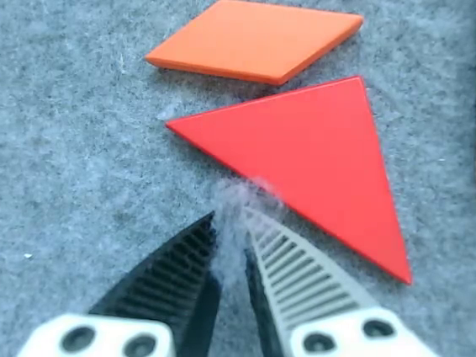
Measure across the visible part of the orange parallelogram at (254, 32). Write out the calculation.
True size ~ 2.6 cm
Edges: (249, 80), (258, 3)
Size in the image = sqrt((258 - 249)**2 + (80 - 3)**2) = 78 px
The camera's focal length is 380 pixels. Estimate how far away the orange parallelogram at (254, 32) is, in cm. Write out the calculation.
Depth = focal length * true size / size in the image = 380 * 2.6 / 78 = 12.7 cm
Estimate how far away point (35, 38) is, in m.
0.148
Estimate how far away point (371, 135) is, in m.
0.119
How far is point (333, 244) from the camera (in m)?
0.127
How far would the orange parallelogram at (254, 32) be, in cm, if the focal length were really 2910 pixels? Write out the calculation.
Depth = focal length * true size / size in the image = 2910 * 2.6 / 78 = 97.0 cm
